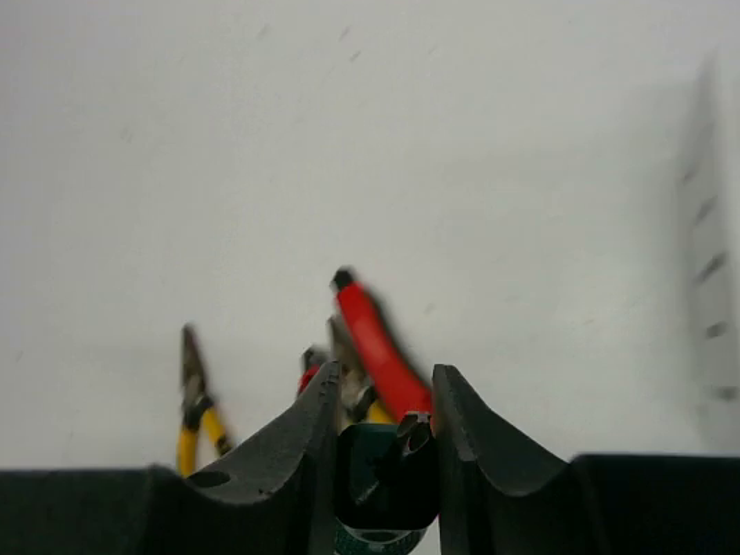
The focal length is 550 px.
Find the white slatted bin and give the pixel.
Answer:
(732, 278)

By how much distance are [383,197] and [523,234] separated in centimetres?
11.7

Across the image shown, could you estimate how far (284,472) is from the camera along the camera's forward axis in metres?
0.078

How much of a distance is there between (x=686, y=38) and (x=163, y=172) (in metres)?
0.462

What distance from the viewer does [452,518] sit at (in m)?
0.088

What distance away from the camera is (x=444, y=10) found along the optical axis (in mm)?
448

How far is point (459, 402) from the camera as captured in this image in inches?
4.42

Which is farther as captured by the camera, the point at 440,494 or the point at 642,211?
the point at 642,211

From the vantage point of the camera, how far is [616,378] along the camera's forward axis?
0.345m

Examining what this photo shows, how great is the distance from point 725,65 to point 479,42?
22.8 cm

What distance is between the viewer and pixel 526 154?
39.8cm

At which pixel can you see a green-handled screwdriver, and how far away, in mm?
(386, 493), 116 mm

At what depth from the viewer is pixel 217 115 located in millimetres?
532

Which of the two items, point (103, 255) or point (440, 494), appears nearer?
point (440, 494)

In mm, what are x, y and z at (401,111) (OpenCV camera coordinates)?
(26, -136, 448)

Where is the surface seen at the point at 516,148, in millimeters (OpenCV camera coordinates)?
(109, -95, 402)

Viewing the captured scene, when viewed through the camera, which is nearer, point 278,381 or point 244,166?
point 278,381

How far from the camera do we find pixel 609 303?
0.355 metres

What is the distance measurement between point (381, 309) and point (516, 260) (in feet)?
0.360
